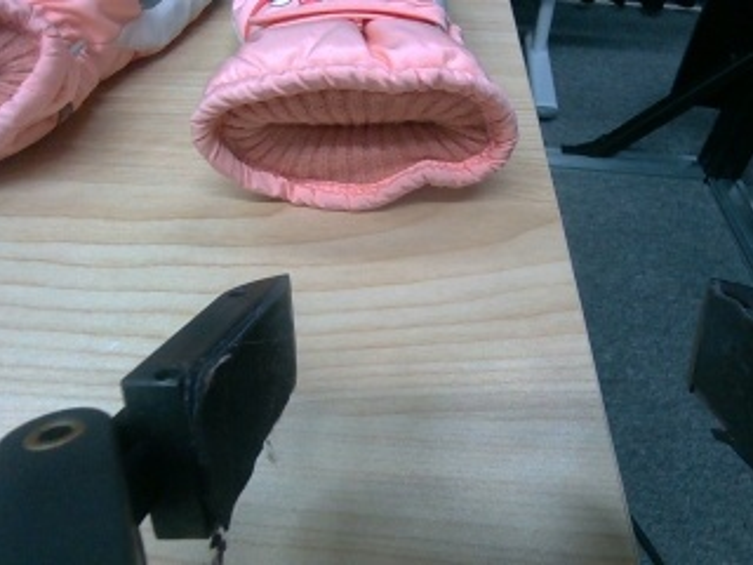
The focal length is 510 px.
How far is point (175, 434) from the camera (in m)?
0.063
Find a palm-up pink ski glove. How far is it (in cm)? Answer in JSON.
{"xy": [354, 111], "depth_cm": 15.3}
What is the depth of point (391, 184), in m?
0.173
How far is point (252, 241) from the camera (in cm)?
16.5
